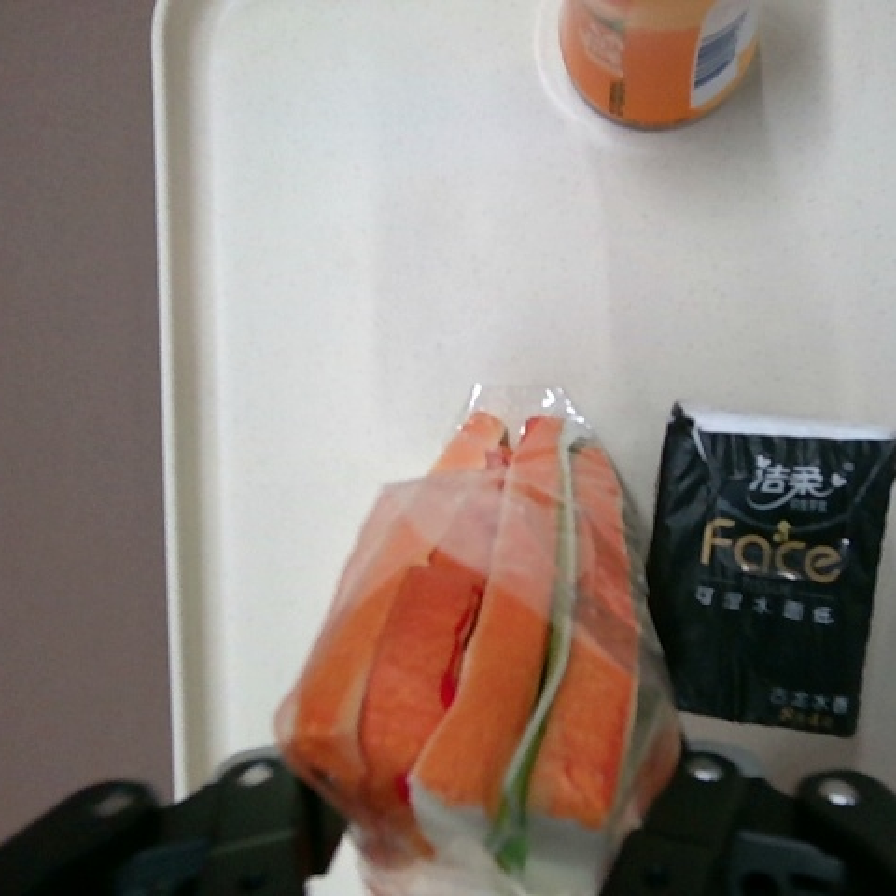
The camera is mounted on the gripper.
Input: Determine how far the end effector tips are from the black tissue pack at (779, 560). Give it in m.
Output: 0.068
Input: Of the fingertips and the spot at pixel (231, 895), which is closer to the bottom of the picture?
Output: the spot at pixel (231, 895)
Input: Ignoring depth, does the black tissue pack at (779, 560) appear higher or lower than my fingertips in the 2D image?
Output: higher
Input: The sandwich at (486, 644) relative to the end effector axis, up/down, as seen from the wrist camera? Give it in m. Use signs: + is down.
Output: -0.031
